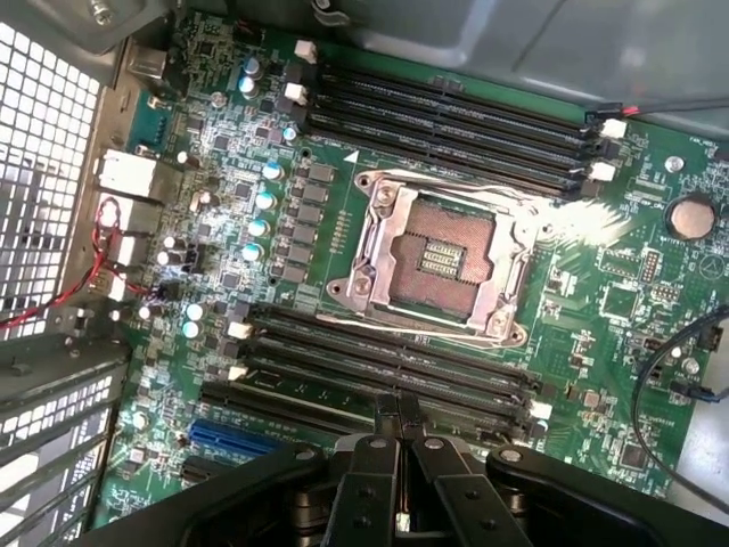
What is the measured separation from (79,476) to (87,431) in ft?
0.082

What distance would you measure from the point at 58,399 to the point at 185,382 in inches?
2.36

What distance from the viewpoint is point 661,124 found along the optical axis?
21.5cm

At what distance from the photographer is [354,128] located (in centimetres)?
22.2

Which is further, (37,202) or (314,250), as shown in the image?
(314,250)

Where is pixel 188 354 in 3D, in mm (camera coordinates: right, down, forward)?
(-91, 40, 232)

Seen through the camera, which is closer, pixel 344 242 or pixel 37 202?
pixel 37 202

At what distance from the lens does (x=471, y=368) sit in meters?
0.222

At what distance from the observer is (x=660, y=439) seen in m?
0.223

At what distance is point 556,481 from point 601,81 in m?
0.177

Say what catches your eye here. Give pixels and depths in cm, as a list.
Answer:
- socket [439, 256]: 22.3 cm

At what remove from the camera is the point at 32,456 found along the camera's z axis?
17.8 cm

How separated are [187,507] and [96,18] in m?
0.167

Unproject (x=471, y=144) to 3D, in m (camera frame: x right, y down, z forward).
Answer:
(0.052, -0.065, 0.218)

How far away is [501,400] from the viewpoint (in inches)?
8.68

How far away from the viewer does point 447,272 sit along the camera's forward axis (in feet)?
0.733

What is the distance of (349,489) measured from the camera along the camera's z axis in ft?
0.277
